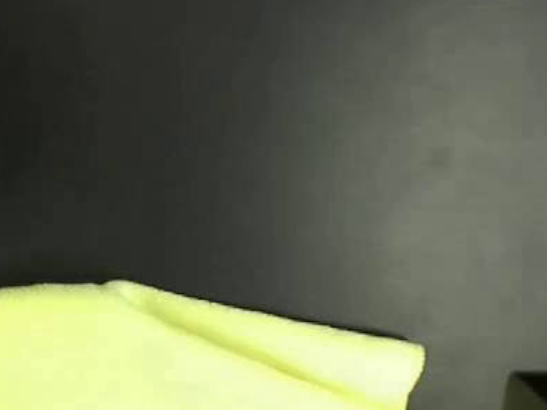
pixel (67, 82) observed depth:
19.1 in
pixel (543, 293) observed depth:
22.9 in
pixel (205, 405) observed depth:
21.0 in
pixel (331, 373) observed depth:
21.6 in
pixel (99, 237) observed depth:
19.8 in
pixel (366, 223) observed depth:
21.4 in
